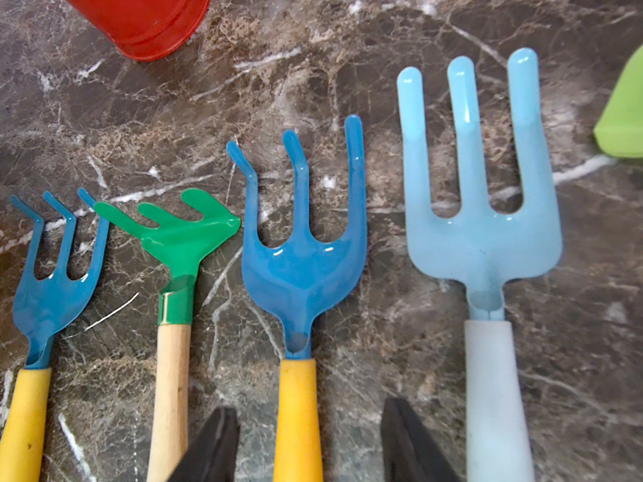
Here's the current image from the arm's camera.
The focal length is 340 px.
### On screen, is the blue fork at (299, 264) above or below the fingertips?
above

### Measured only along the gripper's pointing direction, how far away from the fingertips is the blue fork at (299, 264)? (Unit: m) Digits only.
0.093

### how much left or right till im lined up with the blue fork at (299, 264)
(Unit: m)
left by 0.006

